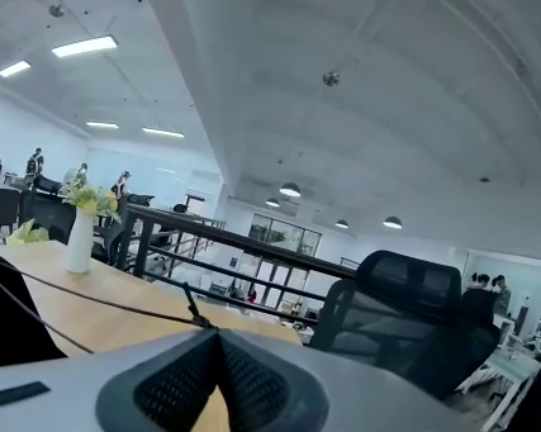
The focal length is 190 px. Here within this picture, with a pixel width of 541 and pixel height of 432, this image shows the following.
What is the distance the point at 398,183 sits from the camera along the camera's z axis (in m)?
4.62

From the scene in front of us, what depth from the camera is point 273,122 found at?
394.8 cm

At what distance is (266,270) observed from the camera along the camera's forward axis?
7541mm

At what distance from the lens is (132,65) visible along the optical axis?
98.26 inches

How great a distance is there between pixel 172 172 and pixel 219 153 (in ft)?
8.28

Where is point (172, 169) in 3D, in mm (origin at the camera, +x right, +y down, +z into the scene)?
(-2682, -1381, 4876)

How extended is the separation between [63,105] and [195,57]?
5.65 meters

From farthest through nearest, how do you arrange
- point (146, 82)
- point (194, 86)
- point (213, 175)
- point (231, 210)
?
point (231, 210), point (213, 175), point (146, 82), point (194, 86)

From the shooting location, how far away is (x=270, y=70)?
267.0cm

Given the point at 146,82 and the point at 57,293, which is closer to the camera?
the point at 57,293

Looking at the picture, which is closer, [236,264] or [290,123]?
[290,123]

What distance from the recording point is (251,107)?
3.60 m

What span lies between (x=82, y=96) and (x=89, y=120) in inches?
43.02

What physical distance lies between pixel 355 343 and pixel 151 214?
1.20 meters

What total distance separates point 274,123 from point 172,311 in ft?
13.71

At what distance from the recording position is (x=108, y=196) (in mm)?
502

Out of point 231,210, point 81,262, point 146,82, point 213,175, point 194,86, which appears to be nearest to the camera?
point 81,262

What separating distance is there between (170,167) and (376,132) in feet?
16.34

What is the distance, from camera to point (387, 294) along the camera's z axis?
1.920 ft

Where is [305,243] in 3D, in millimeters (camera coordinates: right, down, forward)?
(1266, 971, 6857)

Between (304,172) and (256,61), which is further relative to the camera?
(304,172)

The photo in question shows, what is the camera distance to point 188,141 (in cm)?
478.6

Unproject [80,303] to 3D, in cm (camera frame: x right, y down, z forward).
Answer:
(-48.8, 22.8, 31.4)
